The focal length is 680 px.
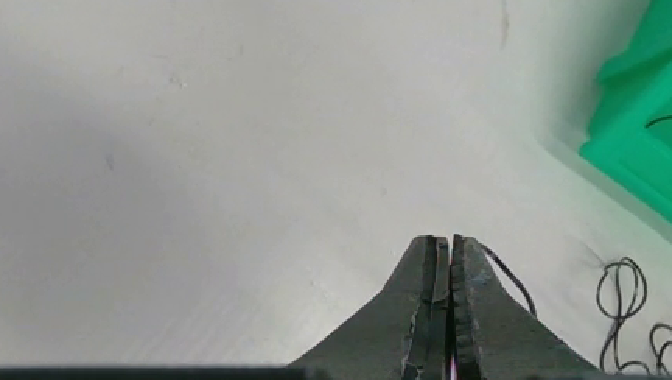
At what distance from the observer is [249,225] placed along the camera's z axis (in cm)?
28.7

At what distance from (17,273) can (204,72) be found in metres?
0.10

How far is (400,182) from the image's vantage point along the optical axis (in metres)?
0.30

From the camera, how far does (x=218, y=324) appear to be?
279 mm

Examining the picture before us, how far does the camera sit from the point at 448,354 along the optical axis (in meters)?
0.09

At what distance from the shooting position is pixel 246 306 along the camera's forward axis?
0.28 metres

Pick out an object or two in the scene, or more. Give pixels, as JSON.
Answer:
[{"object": "dark strand", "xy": [503, 268]}]

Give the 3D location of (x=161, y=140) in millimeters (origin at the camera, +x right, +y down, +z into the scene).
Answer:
(-67, -20, 283)

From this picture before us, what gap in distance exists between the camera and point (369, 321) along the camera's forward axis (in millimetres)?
94

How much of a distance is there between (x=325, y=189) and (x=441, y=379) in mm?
219

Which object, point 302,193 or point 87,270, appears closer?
point 87,270

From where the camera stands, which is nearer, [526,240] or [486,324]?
[486,324]

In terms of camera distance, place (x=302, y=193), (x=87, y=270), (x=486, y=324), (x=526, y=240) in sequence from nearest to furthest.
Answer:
(x=486, y=324) < (x=87, y=270) < (x=302, y=193) < (x=526, y=240)

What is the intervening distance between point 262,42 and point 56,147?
0.292 ft

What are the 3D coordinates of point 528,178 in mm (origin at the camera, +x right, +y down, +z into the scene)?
(94, -6, 321)

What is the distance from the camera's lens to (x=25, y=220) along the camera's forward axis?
10.57 inches

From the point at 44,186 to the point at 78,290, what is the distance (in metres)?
0.04

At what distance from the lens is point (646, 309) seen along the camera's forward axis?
0.33m
